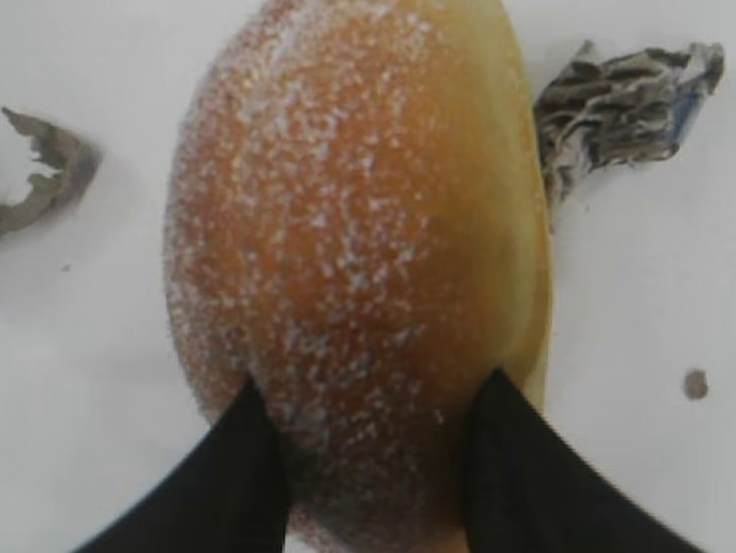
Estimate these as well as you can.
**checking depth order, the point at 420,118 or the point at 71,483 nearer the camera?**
The point at 420,118.

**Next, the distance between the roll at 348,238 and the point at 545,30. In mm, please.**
86 millimeters.

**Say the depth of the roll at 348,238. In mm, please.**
96 millimeters.

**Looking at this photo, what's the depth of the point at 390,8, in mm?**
104 millimeters.

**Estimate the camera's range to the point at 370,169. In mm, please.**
97 millimeters.

